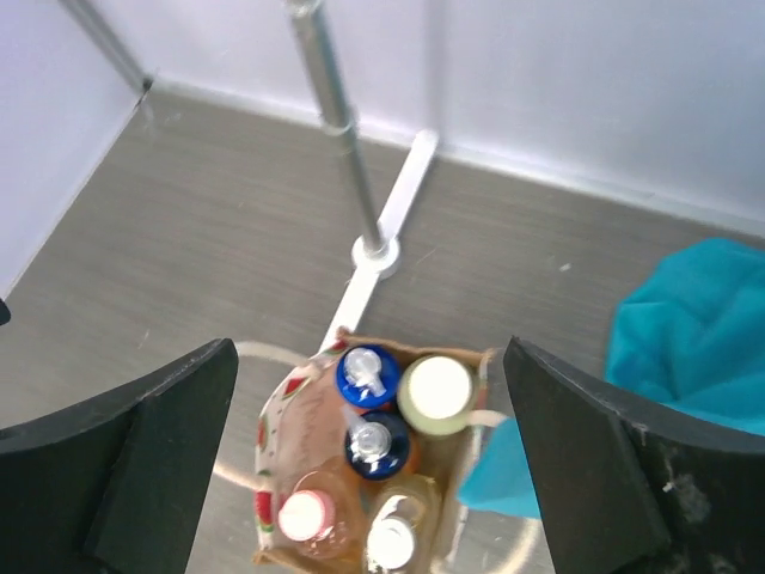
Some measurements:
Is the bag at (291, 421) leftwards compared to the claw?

Yes.

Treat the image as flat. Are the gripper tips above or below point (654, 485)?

Above.

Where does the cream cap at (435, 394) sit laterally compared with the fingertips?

Right 4.9cm.

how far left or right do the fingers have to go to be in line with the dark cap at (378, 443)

Right 0.4cm.

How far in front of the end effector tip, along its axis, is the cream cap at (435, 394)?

About 9.3cm.

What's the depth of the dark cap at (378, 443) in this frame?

About 34.1cm.

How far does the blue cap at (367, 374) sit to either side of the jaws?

Left 0.5cm.

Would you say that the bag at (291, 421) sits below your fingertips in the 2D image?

Yes.

